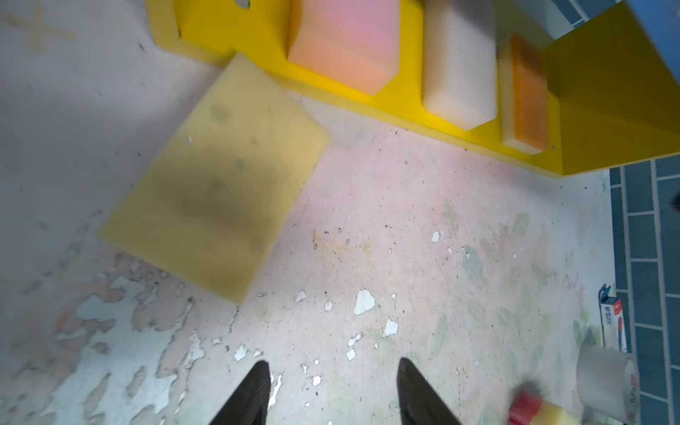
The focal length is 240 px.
In the image, the sideways direction toward the whitish sponge at pixel (x=459, y=59) for the gripper is right.
Left/right direction to push the whitish sponge at pixel (x=459, y=59) to the pink sponge at pixel (x=343, y=33): left.
